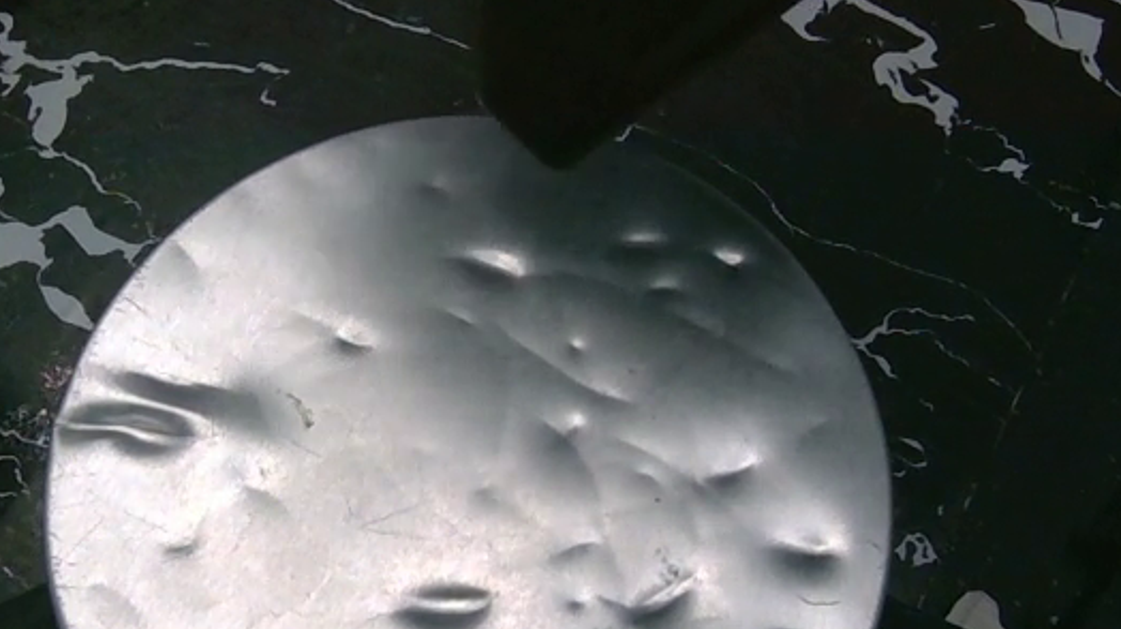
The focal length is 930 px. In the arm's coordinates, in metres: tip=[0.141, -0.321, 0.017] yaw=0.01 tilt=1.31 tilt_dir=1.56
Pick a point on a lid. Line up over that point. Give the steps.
Lid: pixel (471, 495)
Going straight down, the gripper lands at: (468, 540)
Gap right in the image: about -0.002 m
Gap up in the image: about -0.015 m (measured parallel to the ground, though from here the point appears above the landing spot)
Image right, in the arm's axes = (cos(yaw), sin(yaw)) = (cos(0.01), sin(0.01)) = (1.000, 0.010)
Image up, in the arm's axes = (-sin(yaw), cos(yaw)) = (-0.010, 1.000)
Move = gap right * image right + gap up * image up = -0.002 * (1.000, 0.010) + (-0.015) * (-0.010, 1.000) = (-0.002, -0.015) m
Target = tip + move = (0.141, -0.321) + (-0.002, -0.015) = (0.139, -0.336) m
Length of the move = sqrt((-0.002)^2 + (-0.015)^2) = 0.015 m
Lined up before the move (within 0.02 m)? 0.015 < 0.02, so yes
